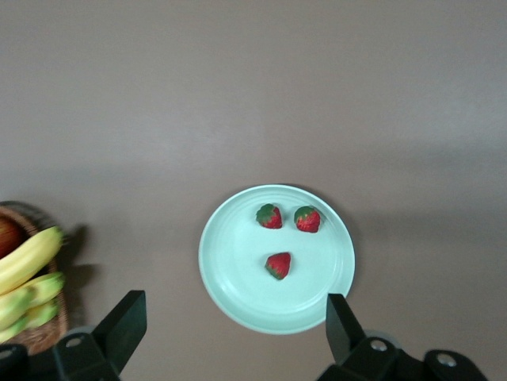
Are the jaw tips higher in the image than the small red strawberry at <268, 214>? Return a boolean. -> False.
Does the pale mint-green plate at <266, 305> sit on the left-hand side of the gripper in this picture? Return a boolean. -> false
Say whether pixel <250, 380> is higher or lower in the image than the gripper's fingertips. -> Pixel <250, 380> is lower in the image.
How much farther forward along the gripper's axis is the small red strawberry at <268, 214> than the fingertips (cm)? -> 22.0 centimetres along the approach axis.
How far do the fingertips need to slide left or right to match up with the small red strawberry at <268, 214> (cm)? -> 2.5 centimetres to the right.
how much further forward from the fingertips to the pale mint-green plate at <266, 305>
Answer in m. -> 0.252 metres forward.
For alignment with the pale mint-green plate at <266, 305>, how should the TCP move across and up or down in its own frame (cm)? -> You'd move 2.5 centimetres to the right and 11.4 centimetres down.
